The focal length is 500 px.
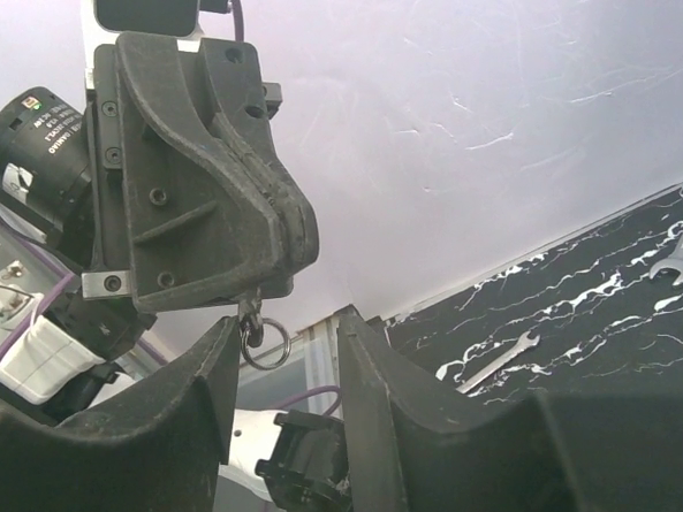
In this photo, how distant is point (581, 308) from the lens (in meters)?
0.57

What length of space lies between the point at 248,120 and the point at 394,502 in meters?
0.13

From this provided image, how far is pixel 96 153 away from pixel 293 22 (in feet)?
1.37

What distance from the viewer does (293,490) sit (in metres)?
0.39

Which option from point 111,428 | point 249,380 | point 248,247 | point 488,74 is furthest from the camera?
point 249,380

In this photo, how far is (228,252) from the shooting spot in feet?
0.43

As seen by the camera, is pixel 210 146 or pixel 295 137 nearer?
pixel 210 146

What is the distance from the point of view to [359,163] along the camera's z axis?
63.6cm

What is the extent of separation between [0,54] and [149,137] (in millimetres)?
500

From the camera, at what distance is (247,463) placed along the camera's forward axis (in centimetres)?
41.6

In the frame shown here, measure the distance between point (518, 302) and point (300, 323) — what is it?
12.54 inches

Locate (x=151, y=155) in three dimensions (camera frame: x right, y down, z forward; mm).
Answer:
(-67, -35, 171)

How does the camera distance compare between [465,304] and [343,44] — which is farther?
[465,304]

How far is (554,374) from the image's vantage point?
521 mm

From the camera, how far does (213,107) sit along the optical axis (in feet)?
0.56

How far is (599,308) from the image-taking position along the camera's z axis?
55.6 centimetres

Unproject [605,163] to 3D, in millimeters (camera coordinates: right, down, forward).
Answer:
(337, -119, 674)
